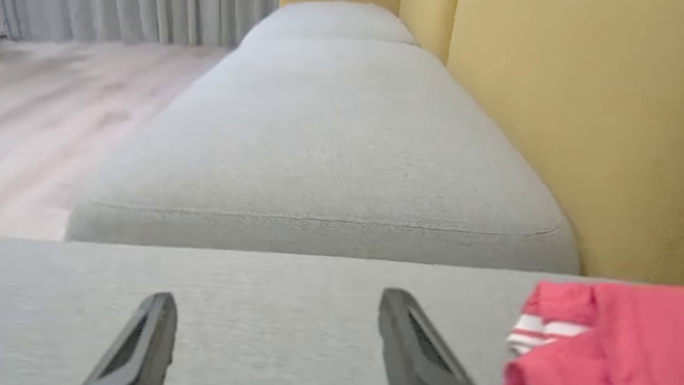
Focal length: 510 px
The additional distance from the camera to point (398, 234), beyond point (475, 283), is 15.2 centimeters.
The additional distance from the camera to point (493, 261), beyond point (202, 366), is 27.6 centimeters.
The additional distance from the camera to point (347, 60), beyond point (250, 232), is 59.3 centimeters.
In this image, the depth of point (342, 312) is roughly 29.4 centimeters.
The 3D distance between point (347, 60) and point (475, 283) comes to 81.1 centimeters.
